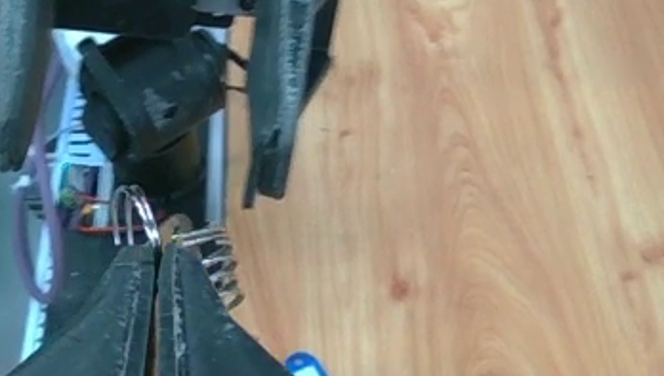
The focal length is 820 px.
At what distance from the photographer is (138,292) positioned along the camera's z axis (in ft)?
0.381

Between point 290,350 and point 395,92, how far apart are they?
0.225 meters

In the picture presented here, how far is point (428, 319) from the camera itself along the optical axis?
21.51 inches

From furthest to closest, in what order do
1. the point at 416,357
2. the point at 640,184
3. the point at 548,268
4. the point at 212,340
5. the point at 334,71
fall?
1. the point at 334,71
2. the point at 640,184
3. the point at 548,268
4. the point at 416,357
5. the point at 212,340

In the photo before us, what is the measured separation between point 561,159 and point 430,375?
19.0cm

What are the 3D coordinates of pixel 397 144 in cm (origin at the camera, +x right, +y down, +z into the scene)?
(4.5, -3.2, 62.1)

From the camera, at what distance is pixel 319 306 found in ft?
1.796

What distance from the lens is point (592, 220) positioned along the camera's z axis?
0.590 meters

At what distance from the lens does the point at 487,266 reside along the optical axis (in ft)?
1.867

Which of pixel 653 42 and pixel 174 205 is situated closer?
pixel 174 205

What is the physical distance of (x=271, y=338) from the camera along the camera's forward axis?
53.3 cm

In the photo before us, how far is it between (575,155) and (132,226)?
314 mm

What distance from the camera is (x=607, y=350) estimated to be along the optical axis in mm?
540

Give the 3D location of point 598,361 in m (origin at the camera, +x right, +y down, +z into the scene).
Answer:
(0.154, 0.104, 0.535)

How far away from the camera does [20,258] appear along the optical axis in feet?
1.799

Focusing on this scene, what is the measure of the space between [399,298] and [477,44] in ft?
0.759

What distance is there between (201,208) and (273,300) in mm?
87

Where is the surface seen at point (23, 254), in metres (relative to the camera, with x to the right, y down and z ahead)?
(-0.215, 0.047, 0.547)

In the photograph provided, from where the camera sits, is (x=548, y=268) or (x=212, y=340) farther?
(x=548, y=268)

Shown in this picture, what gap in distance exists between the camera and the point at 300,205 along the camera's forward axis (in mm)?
590

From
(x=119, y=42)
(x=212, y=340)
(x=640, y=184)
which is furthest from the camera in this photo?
(x=640, y=184)

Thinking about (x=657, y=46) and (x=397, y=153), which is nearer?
(x=397, y=153)

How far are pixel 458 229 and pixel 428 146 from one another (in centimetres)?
7.2
